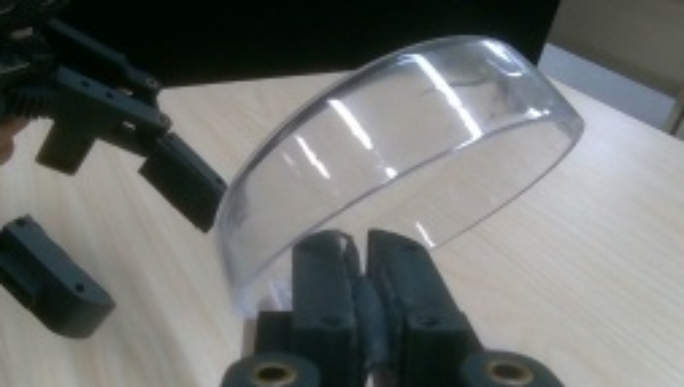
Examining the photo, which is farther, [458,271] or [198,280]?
[458,271]

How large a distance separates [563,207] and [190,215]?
0.918 feet

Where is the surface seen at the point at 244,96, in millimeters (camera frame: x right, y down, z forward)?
(-84, -82, 503)

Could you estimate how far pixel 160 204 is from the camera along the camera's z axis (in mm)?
354

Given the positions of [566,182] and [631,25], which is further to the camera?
[631,25]

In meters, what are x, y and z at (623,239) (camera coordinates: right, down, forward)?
(0.184, 0.031, 0.399)

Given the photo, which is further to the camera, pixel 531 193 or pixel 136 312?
pixel 531 193

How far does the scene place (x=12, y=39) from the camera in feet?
0.676

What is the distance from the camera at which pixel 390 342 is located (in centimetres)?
8.1

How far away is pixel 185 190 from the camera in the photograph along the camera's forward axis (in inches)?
9.66

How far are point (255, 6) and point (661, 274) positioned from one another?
28.23 inches

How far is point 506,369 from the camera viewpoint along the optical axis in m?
0.072

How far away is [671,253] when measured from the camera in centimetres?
39.3

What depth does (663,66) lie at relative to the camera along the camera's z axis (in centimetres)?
161.0

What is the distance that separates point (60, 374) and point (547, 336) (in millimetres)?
237

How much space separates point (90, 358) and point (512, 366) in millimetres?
226

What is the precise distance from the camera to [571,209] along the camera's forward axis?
420 millimetres
